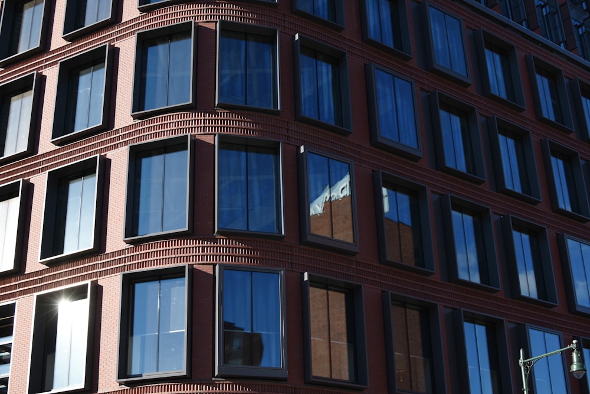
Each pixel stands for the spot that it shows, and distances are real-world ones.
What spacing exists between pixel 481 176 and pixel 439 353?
28.7 ft

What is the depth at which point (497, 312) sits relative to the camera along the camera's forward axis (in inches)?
1359

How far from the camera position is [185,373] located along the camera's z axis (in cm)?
2597

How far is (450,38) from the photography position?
3862 centimetres

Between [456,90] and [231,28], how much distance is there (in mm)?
11515

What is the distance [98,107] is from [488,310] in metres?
17.3

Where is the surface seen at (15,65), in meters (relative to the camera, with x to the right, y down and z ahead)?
(-11.77, -5.52, 35.97)

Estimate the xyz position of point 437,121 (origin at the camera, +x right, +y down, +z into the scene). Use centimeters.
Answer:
(598, -315, 3584)

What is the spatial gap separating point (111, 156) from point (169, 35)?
5.09m

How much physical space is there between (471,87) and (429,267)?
9988 mm

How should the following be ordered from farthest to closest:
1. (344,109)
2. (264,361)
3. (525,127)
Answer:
(525,127), (344,109), (264,361)

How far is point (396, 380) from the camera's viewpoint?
29906 millimetres

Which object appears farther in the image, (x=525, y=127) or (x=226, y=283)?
(x=525, y=127)

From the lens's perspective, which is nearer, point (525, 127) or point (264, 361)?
point (264, 361)

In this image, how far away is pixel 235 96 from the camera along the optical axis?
3048 centimetres

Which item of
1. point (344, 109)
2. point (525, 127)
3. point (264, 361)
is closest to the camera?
point (264, 361)

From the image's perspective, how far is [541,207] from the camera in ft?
129

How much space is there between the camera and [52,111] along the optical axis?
3344cm

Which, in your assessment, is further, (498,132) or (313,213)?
(498,132)

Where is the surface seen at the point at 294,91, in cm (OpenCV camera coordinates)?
(-3, -390, 3150)

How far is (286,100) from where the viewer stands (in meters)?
31.1

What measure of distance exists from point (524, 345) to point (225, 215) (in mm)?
14218

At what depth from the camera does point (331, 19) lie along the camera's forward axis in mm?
34312
